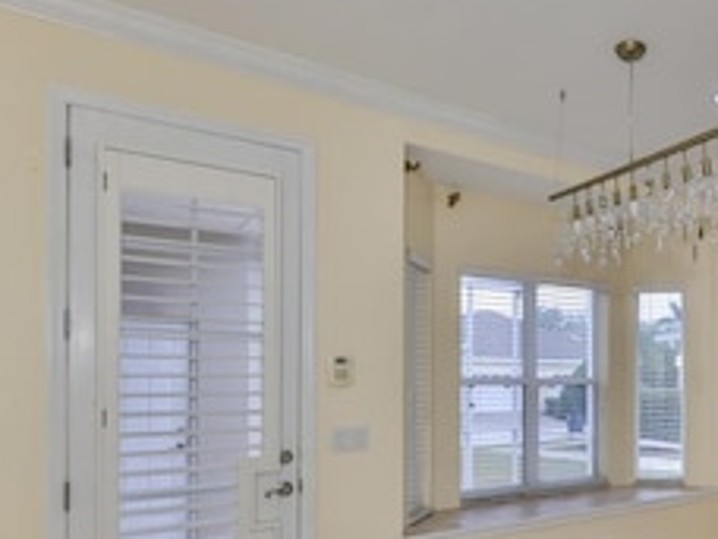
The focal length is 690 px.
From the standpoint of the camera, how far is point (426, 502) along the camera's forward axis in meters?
4.03

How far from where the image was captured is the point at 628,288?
470 cm

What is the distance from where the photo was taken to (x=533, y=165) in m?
3.92

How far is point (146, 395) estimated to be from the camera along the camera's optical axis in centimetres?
305

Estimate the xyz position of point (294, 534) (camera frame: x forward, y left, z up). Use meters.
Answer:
(3.14, 0.23, -1.18)

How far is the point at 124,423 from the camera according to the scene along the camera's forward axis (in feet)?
9.92

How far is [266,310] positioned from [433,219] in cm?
147

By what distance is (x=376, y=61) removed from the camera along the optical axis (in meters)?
3.29

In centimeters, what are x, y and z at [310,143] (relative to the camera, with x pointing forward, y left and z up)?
(342, 13, 52)

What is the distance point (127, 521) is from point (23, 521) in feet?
1.02

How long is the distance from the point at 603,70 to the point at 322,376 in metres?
1.85

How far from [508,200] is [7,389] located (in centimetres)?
282

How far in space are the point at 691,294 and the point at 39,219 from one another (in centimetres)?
364

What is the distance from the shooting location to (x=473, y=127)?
12.3 feet

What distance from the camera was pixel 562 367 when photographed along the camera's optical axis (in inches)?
180

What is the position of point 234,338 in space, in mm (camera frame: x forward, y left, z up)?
(3188, 436, -320)

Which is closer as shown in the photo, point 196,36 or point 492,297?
point 196,36

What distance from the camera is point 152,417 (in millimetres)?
3048

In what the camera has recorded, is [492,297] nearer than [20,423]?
No

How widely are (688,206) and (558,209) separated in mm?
2011

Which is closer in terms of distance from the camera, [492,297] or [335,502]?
[335,502]
